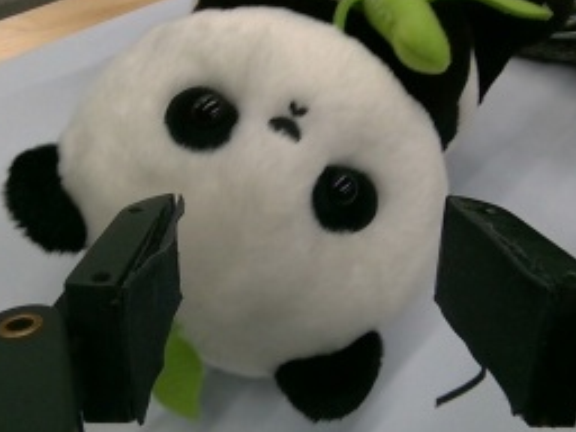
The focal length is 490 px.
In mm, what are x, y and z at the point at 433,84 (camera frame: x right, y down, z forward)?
(55, -50, 188)

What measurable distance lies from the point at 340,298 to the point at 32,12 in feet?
1.108

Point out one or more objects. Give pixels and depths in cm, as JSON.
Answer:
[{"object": "green bamboo sprig", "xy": [388, 3], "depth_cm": 16.3}]

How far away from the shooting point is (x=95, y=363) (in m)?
0.069

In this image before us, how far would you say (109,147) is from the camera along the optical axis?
14.6cm

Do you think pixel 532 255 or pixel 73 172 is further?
pixel 73 172

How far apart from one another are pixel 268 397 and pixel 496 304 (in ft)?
0.437

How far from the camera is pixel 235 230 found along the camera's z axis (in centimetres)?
13.7

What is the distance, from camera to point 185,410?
16.5cm

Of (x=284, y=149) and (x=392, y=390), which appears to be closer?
(x=284, y=149)

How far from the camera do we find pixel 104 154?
0.481 feet

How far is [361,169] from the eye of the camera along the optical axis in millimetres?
150

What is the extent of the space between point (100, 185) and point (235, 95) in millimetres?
49

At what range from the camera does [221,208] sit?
137 millimetres

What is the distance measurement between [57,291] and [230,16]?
13.8 centimetres

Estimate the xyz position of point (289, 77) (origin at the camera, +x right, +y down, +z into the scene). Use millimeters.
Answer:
(0, -40, 141)

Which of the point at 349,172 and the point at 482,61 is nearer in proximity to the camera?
the point at 349,172

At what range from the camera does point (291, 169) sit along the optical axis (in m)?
0.137
